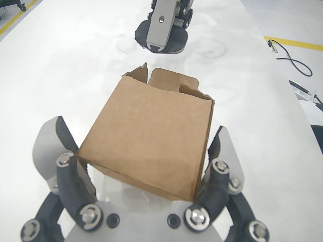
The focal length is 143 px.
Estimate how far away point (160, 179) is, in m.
0.08
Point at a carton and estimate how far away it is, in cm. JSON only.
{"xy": [148, 134], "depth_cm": 9.7}
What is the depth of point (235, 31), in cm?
31.8
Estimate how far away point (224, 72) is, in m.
0.25
